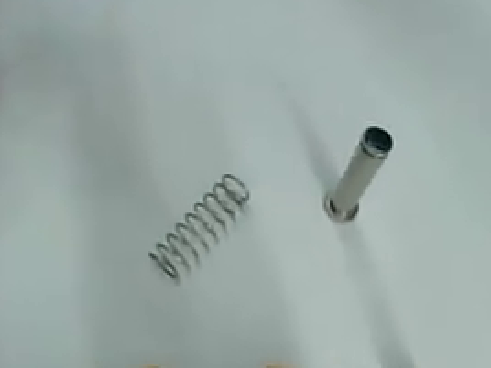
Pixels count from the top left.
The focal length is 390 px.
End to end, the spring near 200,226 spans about 56 mm.
